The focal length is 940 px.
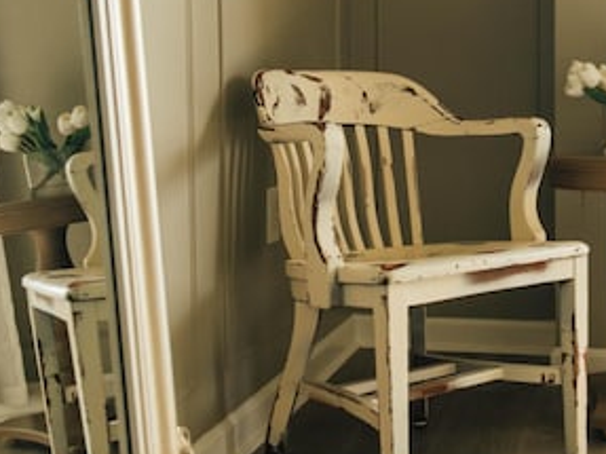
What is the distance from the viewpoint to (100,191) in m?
1.35

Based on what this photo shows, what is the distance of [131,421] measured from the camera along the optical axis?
139 centimetres

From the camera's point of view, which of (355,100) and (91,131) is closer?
(91,131)

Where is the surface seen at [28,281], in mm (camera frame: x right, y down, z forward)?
(-321, 62, 1181)

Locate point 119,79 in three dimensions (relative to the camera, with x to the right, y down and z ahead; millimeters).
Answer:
(-253, -208, 1350)

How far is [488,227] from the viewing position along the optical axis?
9.97ft

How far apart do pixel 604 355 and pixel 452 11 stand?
117 cm

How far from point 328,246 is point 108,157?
63 cm

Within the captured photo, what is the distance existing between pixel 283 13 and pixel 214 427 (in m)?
1.08

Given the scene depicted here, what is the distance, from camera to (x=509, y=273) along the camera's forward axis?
187 cm

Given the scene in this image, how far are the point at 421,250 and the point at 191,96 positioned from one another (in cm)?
63

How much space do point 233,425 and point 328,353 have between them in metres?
0.78

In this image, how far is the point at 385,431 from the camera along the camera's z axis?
1.77m

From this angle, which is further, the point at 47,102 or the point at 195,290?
the point at 195,290

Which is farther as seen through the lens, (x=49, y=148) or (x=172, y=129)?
(x=172, y=129)

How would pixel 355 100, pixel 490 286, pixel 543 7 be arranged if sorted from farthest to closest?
pixel 543 7
pixel 355 100
pixel 490 286

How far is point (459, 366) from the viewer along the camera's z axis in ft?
7.26

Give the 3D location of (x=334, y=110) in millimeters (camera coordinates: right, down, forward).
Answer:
(77, -279, 2264)

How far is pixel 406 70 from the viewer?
119 inches

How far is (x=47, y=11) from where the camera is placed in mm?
1227

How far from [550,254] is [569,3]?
99cm

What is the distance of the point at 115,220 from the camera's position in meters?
1.36

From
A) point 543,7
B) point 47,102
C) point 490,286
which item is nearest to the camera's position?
point 47,102
